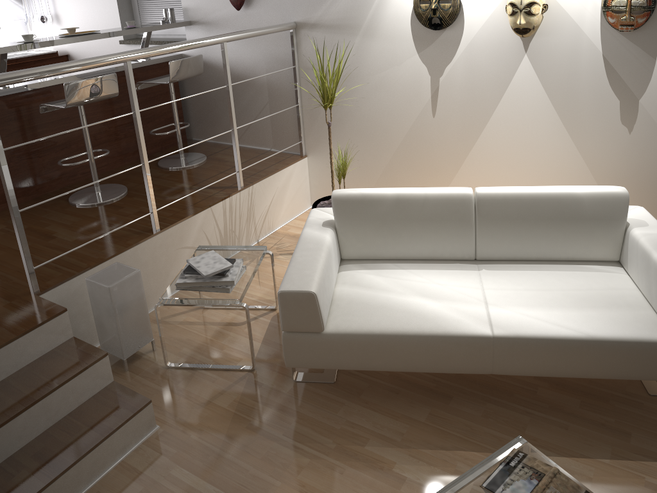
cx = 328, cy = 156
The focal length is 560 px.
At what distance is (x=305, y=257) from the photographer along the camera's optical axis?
2614 mm

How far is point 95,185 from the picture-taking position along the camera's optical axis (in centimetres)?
390

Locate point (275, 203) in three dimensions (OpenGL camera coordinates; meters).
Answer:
(-0.40, -0.36, -4.23)

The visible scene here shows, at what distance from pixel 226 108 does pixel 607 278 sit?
129 inches

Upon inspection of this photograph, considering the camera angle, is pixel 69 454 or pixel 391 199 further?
pixel 391 199

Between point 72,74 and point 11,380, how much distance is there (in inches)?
95.0

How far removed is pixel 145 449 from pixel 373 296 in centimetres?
115

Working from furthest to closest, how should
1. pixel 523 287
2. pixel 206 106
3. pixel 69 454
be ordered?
pixel 206 106, pixel 523 287, pixel 69 454

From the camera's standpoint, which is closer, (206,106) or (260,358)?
(260,358)

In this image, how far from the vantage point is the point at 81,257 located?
304 cm

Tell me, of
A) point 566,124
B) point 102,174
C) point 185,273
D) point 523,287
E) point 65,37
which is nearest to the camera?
point 523,287

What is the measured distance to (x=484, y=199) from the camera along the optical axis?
2.81 meters

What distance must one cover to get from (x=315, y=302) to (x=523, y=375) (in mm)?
913

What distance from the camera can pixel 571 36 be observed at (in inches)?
126

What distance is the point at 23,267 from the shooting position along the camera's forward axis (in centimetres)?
298

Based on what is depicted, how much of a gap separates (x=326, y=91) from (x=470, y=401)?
195 centimetres

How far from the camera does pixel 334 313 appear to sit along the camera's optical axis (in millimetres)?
2502

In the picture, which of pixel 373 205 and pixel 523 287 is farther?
pixel 373 205

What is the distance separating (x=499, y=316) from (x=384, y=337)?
19.7 inches

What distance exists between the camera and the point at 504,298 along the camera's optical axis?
2506 mm

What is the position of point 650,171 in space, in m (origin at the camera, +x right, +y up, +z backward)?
(1.83, -0.08, -3.19)

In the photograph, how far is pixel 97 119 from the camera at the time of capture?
4319 mm

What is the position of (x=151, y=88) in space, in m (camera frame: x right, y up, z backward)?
(-1.49, 0.57, -4.71)
